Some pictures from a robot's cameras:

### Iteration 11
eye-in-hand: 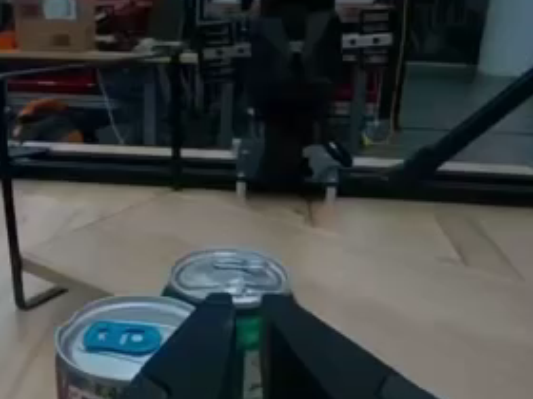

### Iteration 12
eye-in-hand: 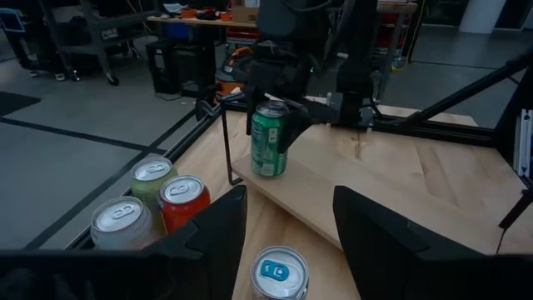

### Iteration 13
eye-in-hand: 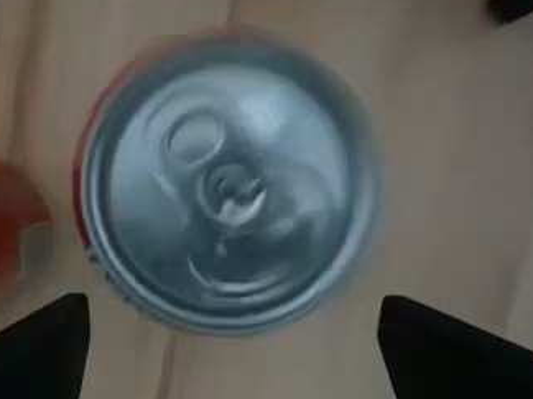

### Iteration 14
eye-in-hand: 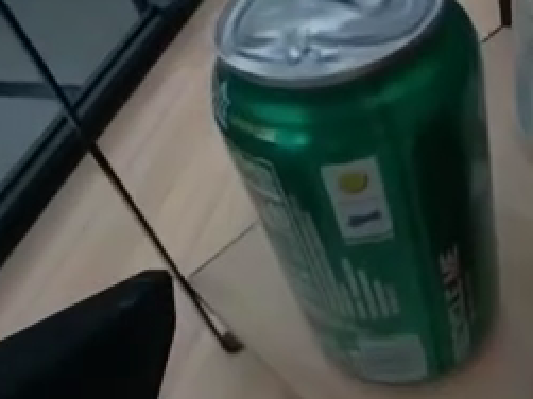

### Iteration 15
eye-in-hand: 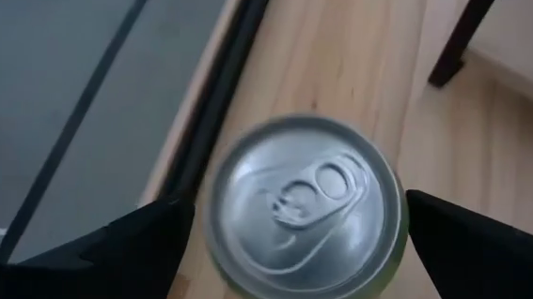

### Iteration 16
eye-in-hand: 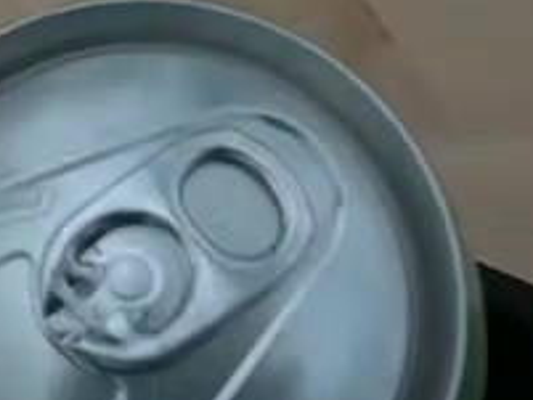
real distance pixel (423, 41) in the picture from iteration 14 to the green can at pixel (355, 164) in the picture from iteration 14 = 0.03 m
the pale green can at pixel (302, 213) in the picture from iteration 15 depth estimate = 0.08 m
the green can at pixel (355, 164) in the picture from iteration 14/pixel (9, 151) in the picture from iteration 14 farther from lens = pixel (9, 151) in the picture from iteration 14
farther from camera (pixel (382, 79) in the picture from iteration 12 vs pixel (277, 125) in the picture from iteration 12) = pixel (382, 79) in the picture from iteration 12
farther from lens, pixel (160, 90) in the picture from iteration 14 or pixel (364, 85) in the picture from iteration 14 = pixel (160, 90) in the picture from iteration 14
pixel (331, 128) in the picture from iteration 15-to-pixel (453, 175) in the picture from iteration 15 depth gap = 0.10 m
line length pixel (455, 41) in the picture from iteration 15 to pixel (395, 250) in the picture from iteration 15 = 0.16 m
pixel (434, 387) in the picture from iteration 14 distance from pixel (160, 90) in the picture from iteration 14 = 0.31 m
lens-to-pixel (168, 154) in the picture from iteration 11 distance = 0.84 m
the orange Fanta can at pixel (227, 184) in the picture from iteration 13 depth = 0.11 m
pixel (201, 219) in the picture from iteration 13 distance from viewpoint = 0.10 m
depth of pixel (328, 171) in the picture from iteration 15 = 0.08 m
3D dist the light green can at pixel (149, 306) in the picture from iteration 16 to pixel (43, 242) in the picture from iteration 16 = 0.01 m
